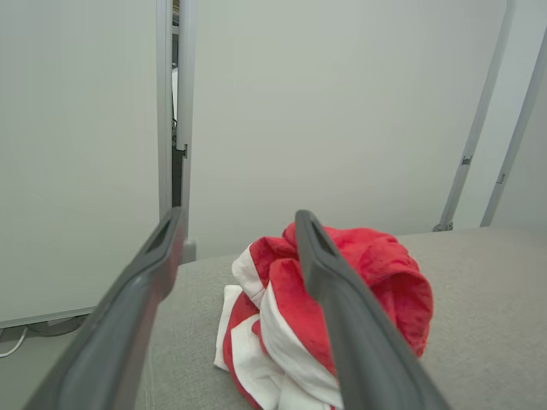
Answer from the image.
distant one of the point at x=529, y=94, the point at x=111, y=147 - The point at x=529, y=94.
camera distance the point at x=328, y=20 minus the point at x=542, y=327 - 309 mm.
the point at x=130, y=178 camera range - 614 mm.
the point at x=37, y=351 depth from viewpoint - 610 mm.
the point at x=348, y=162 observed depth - 896 mm.
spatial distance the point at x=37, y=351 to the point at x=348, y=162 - 995 mm.
